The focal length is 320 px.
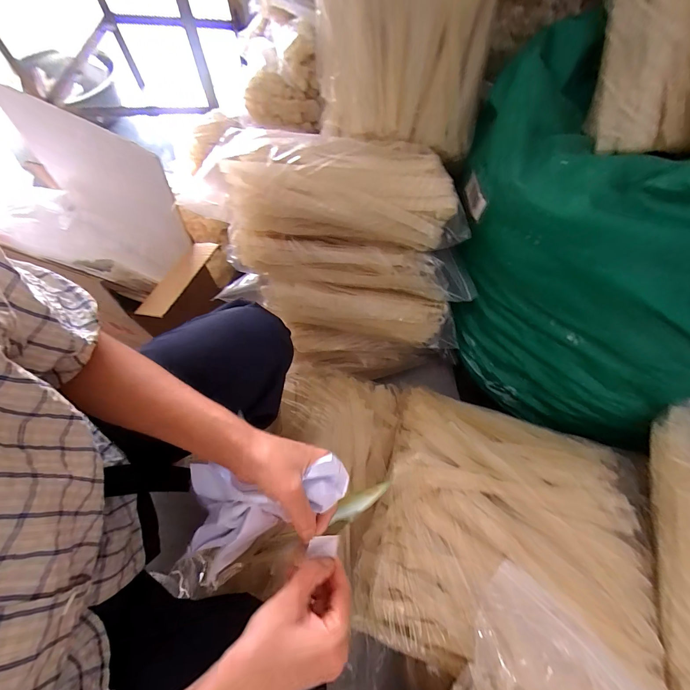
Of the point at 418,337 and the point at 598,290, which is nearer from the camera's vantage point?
the point at 598,290

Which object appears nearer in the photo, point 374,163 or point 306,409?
point 374,163

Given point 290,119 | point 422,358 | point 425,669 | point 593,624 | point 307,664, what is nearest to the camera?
point 307,664

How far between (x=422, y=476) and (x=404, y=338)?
10.66 inches

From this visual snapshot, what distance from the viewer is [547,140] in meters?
0.419

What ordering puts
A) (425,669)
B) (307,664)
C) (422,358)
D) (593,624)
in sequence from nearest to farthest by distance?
(307,664) → (593,624) → (425,669) → (422,358)

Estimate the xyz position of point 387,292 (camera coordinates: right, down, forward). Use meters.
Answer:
(0.078, -0.096, 0.579)

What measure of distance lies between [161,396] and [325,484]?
17.7 cm

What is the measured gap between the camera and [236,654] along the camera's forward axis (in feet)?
0.759

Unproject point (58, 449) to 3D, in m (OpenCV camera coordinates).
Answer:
(-0.200, 0.073, 0.221)

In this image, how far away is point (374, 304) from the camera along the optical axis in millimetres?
591

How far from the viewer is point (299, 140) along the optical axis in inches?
19.01

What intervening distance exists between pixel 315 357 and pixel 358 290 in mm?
184

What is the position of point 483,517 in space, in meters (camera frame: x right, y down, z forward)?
(0.189, 0.235, 0.429)

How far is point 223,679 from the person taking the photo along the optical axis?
22.2 cm

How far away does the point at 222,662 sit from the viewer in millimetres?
230

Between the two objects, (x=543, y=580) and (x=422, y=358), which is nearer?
(x=543, y=580)

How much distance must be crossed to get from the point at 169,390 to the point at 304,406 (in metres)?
0.313

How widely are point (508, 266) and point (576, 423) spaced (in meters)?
0.307

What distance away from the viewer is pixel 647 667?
1.148 feet

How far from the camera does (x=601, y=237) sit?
14.03 inches

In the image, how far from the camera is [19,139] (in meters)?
0.562

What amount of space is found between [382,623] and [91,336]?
0.484 metres
